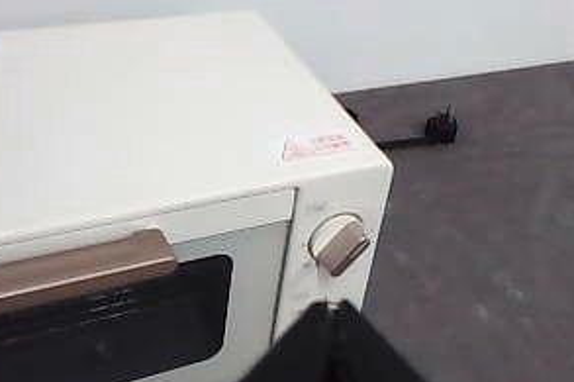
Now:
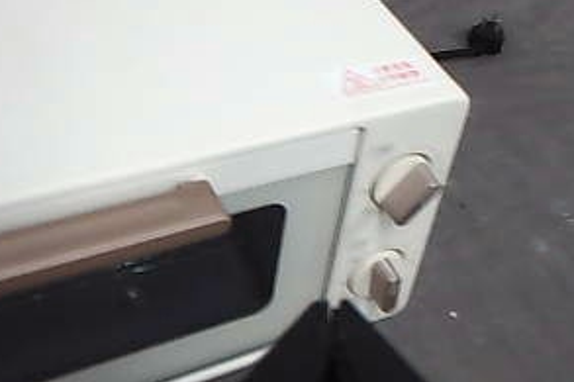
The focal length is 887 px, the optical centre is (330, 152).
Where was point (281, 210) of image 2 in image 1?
[227, 260]
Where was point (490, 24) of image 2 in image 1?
[444, 116]
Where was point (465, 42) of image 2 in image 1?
[421, 132]
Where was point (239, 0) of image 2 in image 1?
[198, 83]
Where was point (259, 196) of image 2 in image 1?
[207, 247]
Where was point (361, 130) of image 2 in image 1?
[296, 190]
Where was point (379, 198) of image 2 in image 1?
[315, 252]
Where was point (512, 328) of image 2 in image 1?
out of view
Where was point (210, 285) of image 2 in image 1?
[166, 331]
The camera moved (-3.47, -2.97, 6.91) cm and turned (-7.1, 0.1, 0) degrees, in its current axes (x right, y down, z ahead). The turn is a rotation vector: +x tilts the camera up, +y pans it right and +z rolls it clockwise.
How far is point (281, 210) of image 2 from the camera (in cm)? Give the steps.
Match in image 1: (227, 260)
Lens distortion: small
Corrected for the turn = (227, 260) rotated by (7.1, -0.1, 0) degrees = (226, 150)
Shift in y = 150 - 210 = -60 px
Pixels from centre = 150 - 152 = -2 px
Depth = (focal length × move down - pixels from centre × move ahead) / shift = (887 × (-2.97) - (-2) × 6.91) / (-60) = (-2634.39 - (-13.82)) / (-60) = -2620.57 / (-60) = 43.7 cm
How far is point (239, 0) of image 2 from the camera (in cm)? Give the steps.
Match in image 1: (198, 83)
Lens distortion: small
Corrected for the turn = (198, 83) rotated by (7.1, -0.1, 0) degrees = (194, -29)
Shift in x = 194 - 239 = -45 px
Pixels from centre = 194 - 330 = -136 px
Depth = (focal length × move right - pixels from centre × move ahead) / shift = (887 × (-3.47) - (-136) × 6.91) / (-45) = (-3077.89 - (-939.76)) / (-45) = -2138.13 / (-45) = 47.5 cm
